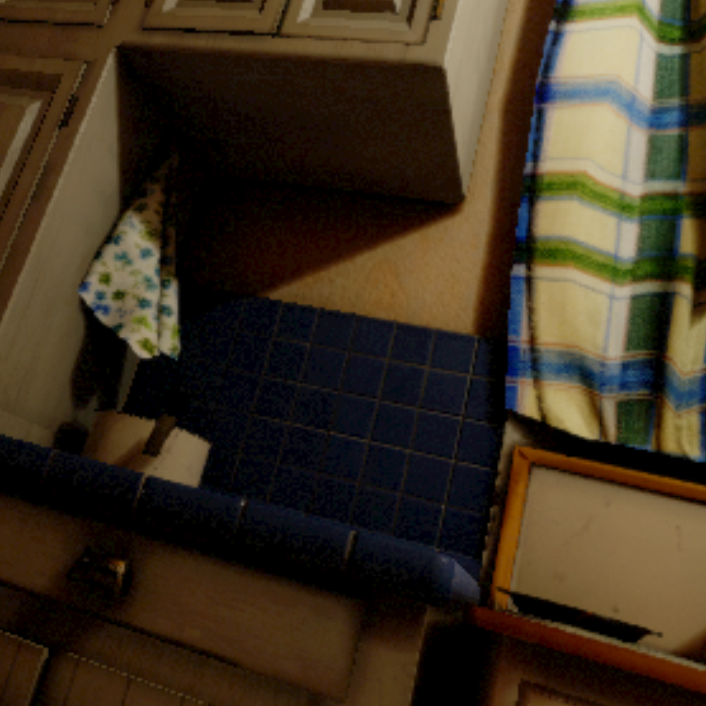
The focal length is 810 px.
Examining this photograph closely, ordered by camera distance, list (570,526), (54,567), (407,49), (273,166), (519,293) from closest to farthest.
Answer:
(54,567) → (407,49) → (570,526) → (519,293) → (273,166)

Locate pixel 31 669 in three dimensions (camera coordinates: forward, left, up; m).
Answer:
(0.93, 0.36, -0.35)

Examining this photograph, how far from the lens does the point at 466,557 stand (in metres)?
1.51

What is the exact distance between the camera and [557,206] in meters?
1.62

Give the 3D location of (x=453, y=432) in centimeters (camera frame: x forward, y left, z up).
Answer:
(158, -18, -14)

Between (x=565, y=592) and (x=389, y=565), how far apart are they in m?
0.66

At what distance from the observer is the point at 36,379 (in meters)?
1.41

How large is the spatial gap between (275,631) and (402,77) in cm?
88

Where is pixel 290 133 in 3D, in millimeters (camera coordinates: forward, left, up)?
(1589, 129, 449)

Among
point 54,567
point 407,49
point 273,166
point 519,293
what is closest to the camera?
point 54,567

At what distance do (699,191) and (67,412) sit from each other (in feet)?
4.27

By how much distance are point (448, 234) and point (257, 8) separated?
2.05 ft

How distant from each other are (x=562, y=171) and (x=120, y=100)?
88 centimetres

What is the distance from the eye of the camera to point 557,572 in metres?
1.46

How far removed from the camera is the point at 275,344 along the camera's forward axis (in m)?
1.70

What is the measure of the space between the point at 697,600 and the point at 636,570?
96mm

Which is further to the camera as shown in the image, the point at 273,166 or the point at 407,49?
the point at 273,166

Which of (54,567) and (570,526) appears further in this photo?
(570,526)

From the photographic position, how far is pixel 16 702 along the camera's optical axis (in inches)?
36.3

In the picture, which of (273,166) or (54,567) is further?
(273,166)

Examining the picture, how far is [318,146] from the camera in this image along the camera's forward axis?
161cm

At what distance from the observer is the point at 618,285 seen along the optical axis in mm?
1605

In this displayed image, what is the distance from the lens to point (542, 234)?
1.61 metres
